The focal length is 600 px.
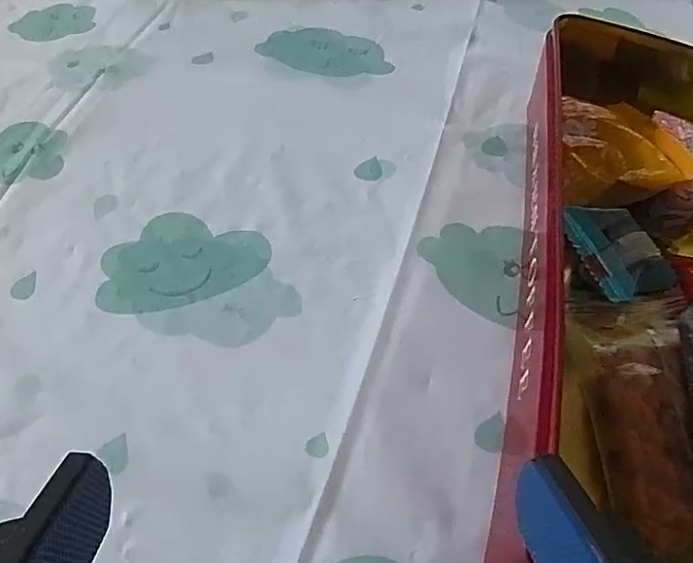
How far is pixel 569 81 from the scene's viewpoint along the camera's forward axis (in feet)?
0.862

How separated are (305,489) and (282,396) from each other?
3.2 centimetres

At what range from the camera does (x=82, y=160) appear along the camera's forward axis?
0.253 m

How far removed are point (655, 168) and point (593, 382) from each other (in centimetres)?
8.8

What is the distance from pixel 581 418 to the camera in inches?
7.25

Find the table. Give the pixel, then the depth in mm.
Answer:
(25, 222), 232 mm

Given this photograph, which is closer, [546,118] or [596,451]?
[596,451]

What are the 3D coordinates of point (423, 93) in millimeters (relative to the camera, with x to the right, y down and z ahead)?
(38, -90, 277)

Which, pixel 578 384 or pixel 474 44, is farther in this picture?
pixel 474 44

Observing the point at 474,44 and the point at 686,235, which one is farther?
the point at 474,44

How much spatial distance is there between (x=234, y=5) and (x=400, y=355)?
9.58 inches

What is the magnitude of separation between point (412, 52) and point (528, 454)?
22.6 cm

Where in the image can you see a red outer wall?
(530,320)

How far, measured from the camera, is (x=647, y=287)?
0.665 feet

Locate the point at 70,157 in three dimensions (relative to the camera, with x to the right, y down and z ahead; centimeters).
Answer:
(-12.8, -5.9, 25.4)

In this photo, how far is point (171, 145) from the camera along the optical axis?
0.842ft

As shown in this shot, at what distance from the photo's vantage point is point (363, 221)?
0.761 feet

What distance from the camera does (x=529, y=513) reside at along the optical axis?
0.108 m

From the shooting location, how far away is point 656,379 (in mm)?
173
